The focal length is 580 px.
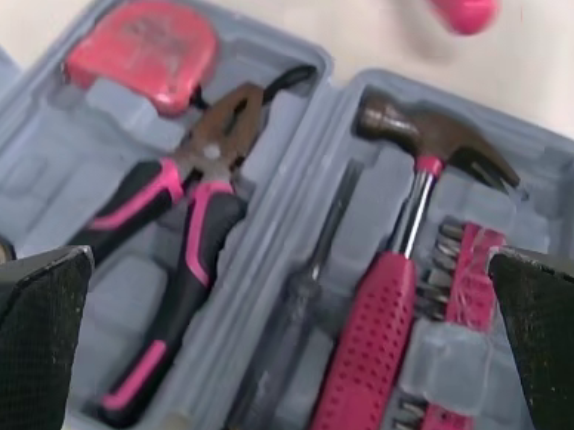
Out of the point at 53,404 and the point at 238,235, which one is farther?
the point at 238,235

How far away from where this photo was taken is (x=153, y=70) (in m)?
0.256

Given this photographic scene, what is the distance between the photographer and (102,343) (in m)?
0.198

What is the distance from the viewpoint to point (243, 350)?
20.0 cm

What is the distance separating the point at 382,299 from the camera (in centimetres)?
22.0

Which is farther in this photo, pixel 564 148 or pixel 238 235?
pixel 564 148

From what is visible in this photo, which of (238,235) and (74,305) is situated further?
(238,235)

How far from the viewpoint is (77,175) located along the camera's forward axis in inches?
9.12

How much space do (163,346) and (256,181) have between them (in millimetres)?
80

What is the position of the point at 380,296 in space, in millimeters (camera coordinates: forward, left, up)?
(220, -35, -30)

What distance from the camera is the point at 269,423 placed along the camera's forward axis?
196 mm

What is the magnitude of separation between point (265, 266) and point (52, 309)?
14.2 cm

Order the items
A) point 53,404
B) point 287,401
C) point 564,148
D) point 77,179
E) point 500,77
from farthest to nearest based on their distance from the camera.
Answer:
point 500,77 > point 564,148 > point 77,179 > point 287,401 > point 53,404

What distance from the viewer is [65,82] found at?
255 mm

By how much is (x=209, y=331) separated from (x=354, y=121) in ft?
0.395

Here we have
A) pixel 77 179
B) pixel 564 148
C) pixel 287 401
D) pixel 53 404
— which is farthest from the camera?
pixel 564 148

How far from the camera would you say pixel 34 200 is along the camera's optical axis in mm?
225

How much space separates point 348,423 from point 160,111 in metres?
0.150

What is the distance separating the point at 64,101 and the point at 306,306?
13.9cm

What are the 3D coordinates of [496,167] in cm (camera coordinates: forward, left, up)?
(26.0, -9.0, 2.1)

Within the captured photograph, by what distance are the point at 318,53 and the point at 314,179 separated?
0.069 meters

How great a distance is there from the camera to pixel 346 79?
0.974 feet

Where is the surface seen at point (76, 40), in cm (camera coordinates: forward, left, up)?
(26.2, 9.8, 8.1)
